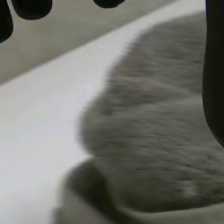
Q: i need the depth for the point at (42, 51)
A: Roughly 68.9 cm.
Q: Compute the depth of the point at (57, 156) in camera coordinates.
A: Roughly 38.9 cm.
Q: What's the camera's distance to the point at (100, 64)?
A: Roughly 58.5 cm.
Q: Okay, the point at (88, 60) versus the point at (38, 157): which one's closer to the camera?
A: The point at (38, 157).
